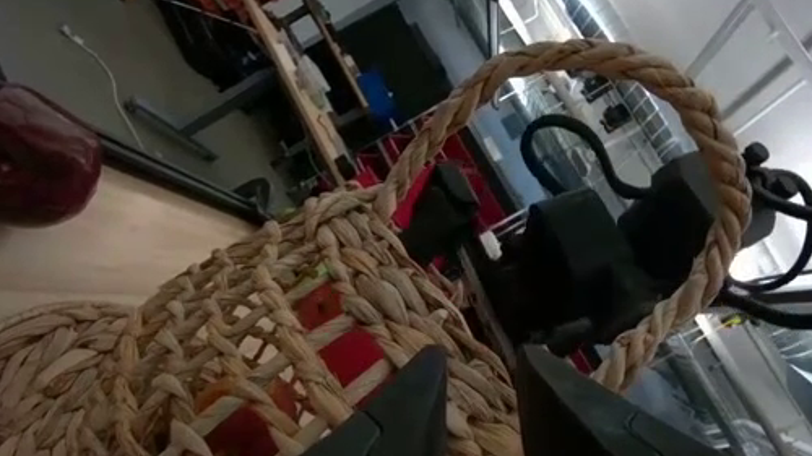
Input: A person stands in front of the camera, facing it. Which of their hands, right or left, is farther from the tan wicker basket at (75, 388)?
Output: left
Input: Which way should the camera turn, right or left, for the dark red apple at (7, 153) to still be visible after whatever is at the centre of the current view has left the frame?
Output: left
